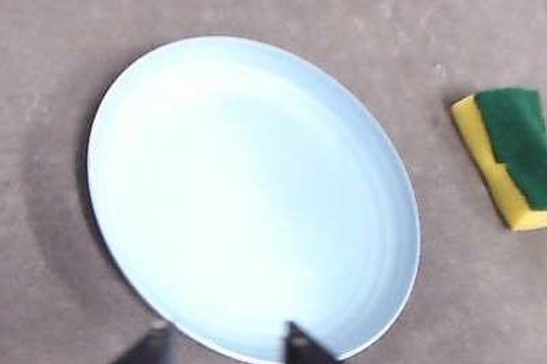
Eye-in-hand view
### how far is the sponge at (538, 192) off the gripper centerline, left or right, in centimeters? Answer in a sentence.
The lateral offset of the sponge at (538, 192) from the gripper fingertips is 21.3 cm right.

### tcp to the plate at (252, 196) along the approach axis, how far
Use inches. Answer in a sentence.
The fingertips would come level with the plate at (252, 196) after a forward move of 9.2 in.

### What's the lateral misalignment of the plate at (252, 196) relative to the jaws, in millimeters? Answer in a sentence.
To line the gripper up with the plate at (252, 196), it needs to move 14 mm right.

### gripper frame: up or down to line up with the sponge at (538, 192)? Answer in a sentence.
To aim directly at the sponge at (538, 192), the end effector must shift, in its own frame, down.

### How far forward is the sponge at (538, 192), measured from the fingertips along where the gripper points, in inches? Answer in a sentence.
In the gripper's forward direction, the gap from the tips to the sponge at (538, 192) measures 11.6 in.

